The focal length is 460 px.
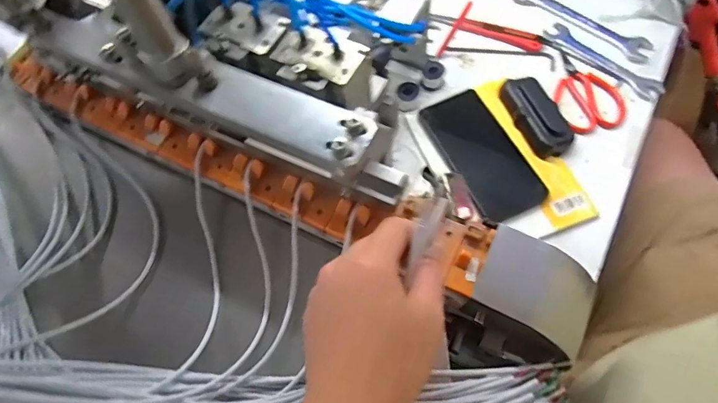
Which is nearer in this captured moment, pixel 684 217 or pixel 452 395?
pixel 452 395

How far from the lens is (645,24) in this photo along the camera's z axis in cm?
60.3

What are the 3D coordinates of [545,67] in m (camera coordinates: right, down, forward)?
(0.235, -0.170, 0.580)

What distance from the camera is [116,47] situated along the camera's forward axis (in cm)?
35.1

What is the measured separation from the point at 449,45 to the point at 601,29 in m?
0.195

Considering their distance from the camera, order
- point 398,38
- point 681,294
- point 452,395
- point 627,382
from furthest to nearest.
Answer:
point 681,294 → point 398,38 → point 627,382 → point 452,395

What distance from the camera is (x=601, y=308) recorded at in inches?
21.36

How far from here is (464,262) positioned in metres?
0.342

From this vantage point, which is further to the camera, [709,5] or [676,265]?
[709,5]

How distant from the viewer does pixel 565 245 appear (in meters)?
0.476

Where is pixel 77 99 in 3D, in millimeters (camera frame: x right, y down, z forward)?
(-278, -101, 448)

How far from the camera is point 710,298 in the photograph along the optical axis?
0.518 metres

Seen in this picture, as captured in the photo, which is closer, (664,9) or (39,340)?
(39,340)

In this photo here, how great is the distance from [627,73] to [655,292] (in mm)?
268

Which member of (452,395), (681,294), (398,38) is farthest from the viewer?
(681,294)

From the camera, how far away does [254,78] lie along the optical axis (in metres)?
0.337

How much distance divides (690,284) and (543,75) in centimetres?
30.0

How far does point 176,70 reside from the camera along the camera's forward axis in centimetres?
32.8

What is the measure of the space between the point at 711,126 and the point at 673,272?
25.87 inches

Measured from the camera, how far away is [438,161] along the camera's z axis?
0.531 meters

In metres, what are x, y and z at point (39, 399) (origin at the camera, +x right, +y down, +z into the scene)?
(-0.180, 0.112, 0.255)

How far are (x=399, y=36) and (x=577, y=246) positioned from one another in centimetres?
28.6

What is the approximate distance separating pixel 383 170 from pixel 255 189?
118mm
